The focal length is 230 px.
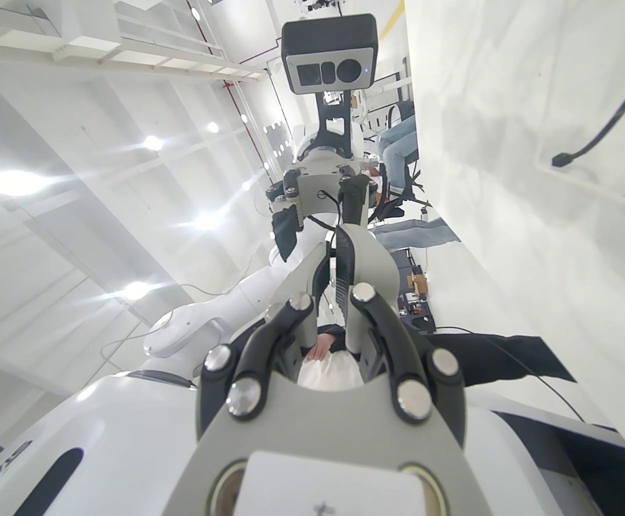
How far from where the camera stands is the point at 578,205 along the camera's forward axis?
0.352ft

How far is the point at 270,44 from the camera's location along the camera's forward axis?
5107mm

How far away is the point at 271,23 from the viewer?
4785 mm

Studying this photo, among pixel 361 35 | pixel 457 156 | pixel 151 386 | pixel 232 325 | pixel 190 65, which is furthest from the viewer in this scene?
pixel 190 65

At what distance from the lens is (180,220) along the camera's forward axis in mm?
4817

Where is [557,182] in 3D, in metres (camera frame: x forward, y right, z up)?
(0.117, 0.146, 0.045)

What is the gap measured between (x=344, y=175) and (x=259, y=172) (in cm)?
709.3

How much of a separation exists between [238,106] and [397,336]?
769.8 centimetres

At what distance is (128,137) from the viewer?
413.3cm

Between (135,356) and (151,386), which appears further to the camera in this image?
(135,356)

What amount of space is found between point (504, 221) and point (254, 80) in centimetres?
772.0

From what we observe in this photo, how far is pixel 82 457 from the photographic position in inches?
11.13

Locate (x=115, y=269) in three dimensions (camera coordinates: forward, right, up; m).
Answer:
(4.335, -3.474, -0.158)

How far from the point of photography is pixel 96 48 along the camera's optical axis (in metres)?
3.491

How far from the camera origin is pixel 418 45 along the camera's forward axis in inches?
10.85

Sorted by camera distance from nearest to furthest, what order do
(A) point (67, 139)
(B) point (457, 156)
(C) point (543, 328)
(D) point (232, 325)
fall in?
(C) point (543, 328)
(B) point (457, 156)
(D) point (232, 325)
(A) point (67, 139)

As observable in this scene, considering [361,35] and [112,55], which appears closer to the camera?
[361,35]

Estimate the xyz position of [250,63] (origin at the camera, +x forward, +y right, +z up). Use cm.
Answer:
(559.2, -161.0, 515.0)

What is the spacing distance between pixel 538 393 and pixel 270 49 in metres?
7.469

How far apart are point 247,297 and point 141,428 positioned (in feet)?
0.867

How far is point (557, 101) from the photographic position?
0.103 meters

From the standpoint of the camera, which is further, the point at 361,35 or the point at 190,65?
the point at 190,65

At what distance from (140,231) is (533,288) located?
522.5 centimetres
